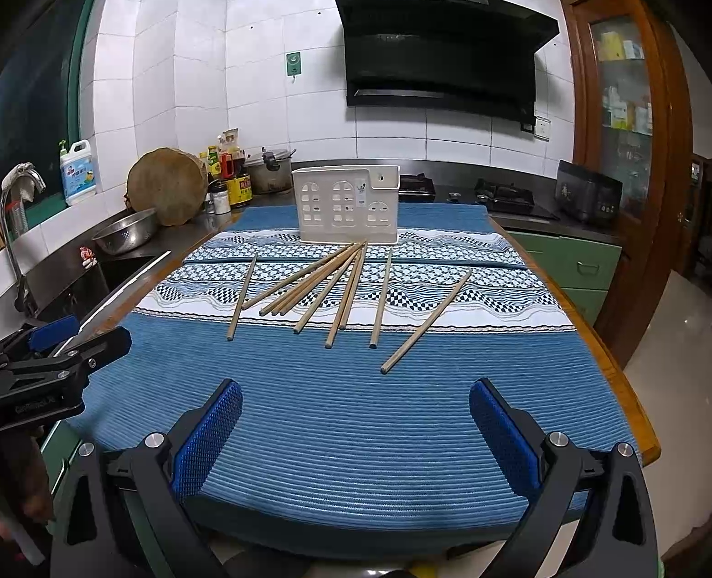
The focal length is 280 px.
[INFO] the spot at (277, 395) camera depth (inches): 9.3
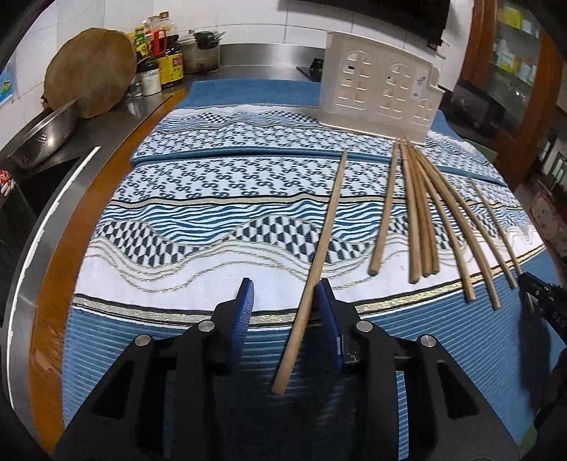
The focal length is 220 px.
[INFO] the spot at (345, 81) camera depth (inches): 9.0
